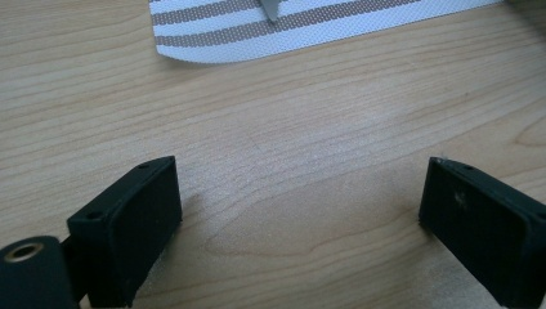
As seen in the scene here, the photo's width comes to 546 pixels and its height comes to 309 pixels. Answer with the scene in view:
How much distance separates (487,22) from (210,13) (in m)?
0.148

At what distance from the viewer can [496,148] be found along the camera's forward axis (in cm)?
11.3

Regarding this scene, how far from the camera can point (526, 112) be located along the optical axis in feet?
0.398

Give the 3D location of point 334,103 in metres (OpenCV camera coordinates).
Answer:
(0.027, -0.023, 0.123)

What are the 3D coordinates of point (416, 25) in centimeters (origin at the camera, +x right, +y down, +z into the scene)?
(7.6, -6.9, 14.7)

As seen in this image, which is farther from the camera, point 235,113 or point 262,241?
point 235,113

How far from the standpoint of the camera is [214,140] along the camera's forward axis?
0.372 feet

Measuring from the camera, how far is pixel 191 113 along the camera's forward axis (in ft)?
0.392

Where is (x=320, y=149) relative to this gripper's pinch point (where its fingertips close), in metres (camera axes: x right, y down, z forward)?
(0.009, -0.010, -0.002)

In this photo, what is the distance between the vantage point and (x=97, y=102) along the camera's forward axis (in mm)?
122

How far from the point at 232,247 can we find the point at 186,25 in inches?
4.51

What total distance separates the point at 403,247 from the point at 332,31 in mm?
107

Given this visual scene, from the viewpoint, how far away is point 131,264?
64mm

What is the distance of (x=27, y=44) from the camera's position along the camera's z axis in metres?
0.138

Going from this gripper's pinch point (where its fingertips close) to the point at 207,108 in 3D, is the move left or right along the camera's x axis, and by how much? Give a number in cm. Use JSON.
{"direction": "left", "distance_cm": 3.8}

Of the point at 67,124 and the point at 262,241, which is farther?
the point at 67,124

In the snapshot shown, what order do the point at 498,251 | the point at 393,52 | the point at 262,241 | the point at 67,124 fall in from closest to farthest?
the point at 498,251 → the point at 262,241 → the point at 67,124 → the point at 393,52

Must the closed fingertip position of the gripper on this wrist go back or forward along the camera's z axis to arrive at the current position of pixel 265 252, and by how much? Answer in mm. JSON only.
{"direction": "back", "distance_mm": 20}

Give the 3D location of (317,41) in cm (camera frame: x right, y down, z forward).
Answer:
(2.2, -5.7, 14.0)

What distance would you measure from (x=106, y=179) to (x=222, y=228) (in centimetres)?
4.9

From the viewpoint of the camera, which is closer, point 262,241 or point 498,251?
point 498,251

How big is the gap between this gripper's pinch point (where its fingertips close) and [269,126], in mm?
22

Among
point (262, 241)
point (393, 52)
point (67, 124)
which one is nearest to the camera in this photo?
point (262, 241)

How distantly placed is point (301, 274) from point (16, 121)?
0.434 ft

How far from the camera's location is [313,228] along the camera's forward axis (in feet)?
0.320

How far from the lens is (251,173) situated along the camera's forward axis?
10.7cm

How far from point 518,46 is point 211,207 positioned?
168 millimetres
